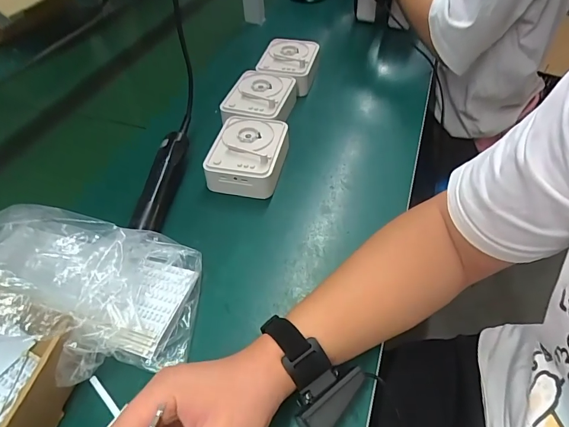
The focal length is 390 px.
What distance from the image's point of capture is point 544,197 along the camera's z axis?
0.951 ft

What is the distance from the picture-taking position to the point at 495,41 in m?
0.654

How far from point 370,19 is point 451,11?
29.4 centimetres

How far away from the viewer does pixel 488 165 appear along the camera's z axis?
1.119ft

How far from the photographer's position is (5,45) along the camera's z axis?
93.6cm

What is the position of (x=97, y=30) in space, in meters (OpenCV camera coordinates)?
(-0.539, -0.527, 1.110)

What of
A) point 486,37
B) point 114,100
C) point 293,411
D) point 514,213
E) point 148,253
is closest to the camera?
point 514,213

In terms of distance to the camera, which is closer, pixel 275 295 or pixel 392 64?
pixel 275 295

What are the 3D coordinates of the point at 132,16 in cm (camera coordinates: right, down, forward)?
(-42.8, -55.5, 108.5)

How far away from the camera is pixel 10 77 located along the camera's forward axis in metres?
0.854

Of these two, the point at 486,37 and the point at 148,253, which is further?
the point at 486,37

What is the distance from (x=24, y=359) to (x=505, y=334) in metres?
0.535

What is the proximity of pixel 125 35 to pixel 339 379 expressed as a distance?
3.839 ft

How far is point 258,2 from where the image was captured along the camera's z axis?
3.188 feet

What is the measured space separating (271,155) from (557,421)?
39.7cm

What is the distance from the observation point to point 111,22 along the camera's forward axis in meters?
1.101

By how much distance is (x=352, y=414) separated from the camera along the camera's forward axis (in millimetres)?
359

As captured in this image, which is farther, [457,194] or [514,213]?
[457,194]

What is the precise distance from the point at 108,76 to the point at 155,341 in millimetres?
939

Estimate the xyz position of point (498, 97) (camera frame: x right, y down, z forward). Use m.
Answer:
(0.410, -0.222, 0.737)

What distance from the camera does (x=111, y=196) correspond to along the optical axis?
0.680 metres

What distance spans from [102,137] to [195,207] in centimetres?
27.9

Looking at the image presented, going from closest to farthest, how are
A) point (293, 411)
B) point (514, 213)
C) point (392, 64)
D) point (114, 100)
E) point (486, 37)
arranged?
point (514, 213) < point (293, 411) < point (486, 37) < point (392, 64) < point (114, 100)
